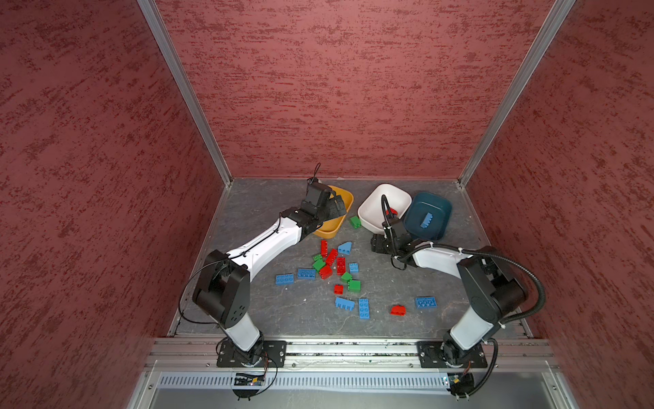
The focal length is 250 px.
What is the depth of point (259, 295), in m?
0.88
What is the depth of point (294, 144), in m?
1.11
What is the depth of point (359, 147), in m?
1.12
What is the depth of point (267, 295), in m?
0.88
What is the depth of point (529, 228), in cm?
85.1
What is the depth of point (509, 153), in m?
0.95
